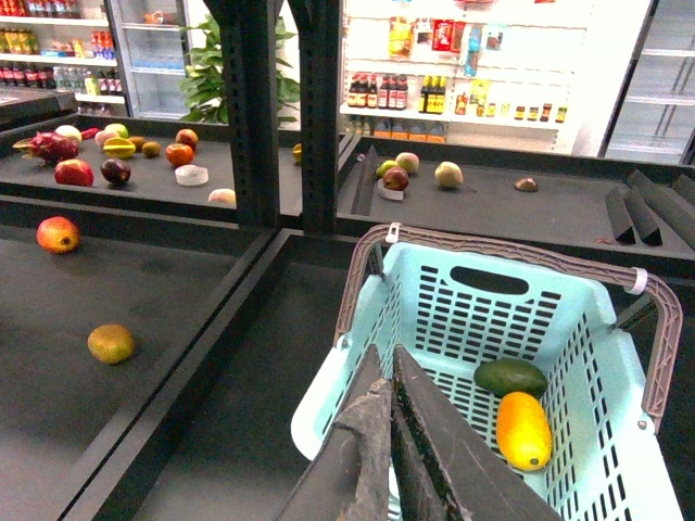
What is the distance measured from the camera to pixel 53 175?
135.8 cm

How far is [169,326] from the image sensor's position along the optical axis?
762mm

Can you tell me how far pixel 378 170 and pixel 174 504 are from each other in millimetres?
1173

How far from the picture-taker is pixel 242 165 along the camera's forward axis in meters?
0.896

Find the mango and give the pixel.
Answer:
(522,430)

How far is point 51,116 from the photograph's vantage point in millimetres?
1718

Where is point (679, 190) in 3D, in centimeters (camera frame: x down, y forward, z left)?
(-27.0, 152.8, -118.5)

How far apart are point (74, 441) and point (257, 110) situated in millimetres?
640

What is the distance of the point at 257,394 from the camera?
2.077 ft

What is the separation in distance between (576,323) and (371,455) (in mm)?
583

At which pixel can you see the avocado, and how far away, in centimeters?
(510, 376), 60.3 centimeters

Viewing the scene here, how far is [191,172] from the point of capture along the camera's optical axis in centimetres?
137.1

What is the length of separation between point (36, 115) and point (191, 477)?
67.89 inches

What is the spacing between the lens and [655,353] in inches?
14.32

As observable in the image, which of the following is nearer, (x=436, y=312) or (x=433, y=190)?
(x=436, y=312)

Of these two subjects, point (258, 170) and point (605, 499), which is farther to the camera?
point (258, 170)

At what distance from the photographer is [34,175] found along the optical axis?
1.349m

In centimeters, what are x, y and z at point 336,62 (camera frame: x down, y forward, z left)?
(-38.0, 80.4, 1.9)

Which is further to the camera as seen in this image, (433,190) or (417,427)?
(433,190)
